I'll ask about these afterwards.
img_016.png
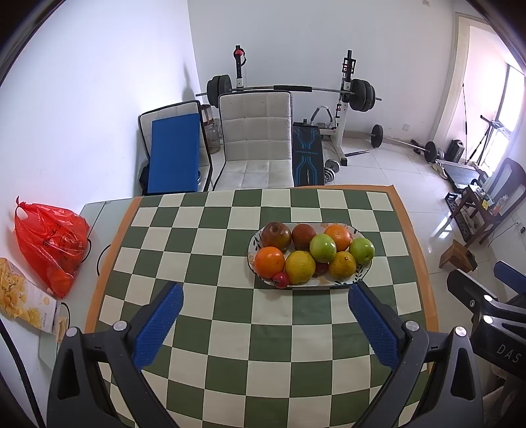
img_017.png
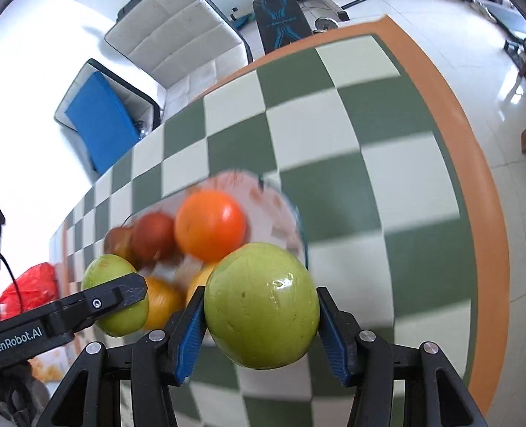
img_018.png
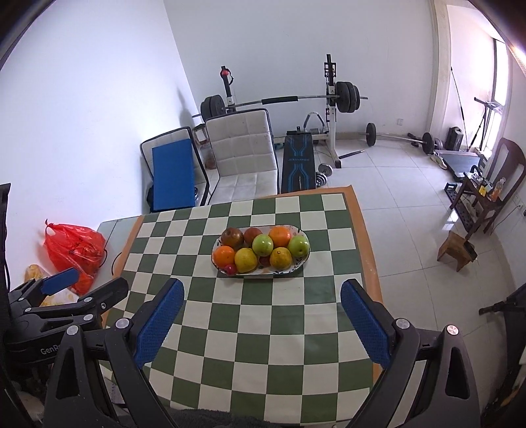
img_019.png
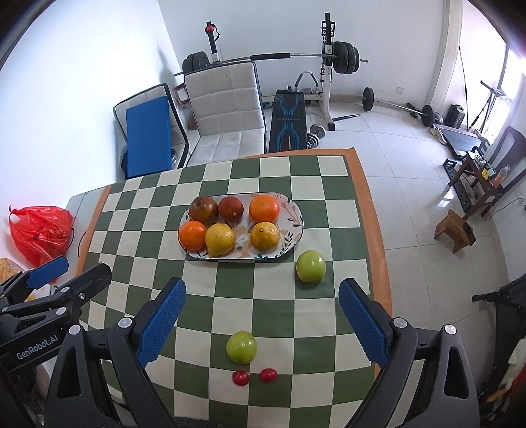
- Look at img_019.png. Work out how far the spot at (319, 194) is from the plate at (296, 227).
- Somewhere around 0.113 meters.
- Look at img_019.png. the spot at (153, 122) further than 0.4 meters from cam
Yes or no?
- yes
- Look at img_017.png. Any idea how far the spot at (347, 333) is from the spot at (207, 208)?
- About 0.138 meters apart.
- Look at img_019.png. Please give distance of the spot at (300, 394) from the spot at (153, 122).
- 1.244 meters or so.
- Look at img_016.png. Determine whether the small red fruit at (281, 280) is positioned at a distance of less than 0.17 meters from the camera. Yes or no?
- no
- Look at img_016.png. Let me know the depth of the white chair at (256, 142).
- The white chair at (256, 142) sits about 1.080 meters away.
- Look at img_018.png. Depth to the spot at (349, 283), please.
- Maybe 0.100 meters.
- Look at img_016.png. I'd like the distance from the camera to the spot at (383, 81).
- Maybe 1.488 meters.
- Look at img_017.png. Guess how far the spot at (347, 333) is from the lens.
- Somewhere near 0.075 meters.
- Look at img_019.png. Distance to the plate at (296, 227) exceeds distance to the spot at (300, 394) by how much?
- 0.143 meters farther.
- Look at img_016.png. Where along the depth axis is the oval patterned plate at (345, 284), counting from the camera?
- Close to 0.365 meters.
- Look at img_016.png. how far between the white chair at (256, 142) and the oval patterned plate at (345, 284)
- 0.944 meters or so.
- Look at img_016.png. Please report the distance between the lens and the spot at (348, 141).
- The camera is 2.075 meters from the spot at (348, 141).
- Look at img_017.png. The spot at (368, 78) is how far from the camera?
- Roughly 0.188 meters from the viewpoint.
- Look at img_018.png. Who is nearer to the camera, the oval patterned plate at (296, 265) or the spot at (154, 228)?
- The oval patterned plate at (296, 265) is in front.
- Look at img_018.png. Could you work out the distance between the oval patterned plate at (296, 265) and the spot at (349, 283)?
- Approximately 0.418 meters.
